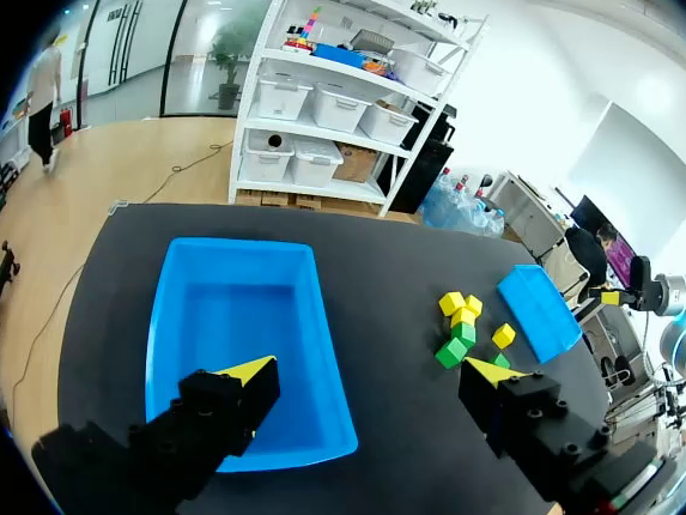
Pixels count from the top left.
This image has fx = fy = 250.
<question>how far behind the point at (216,210), depth-wise, is the point at (353,126), in metres? Answer in a sentence.</question>
<answer>The depth of the point at (353,126) exceeds that of the point at (216,210) by 0.971 meters.</answer>
<question>Need depth of the point at (325,70) from the camera. Give it in metres. Answer in a sentence.</question>
<answer>From the viewpoint of this photo, the point at (325,70) is 1.372 meters away.</answer>
<question>Quick one: depth of the point at (273,244), in metres? Answer in a sentence.</question>
<answer>The depth of the point at (273,244) is 0.282 meters.</answer>
<question>How far does the camera sit from the point at (247,468), in metres? Answer in a sentence.</question>
<answer>From the lens, the point at (247,468) is about 0.123 meters away.</answer>
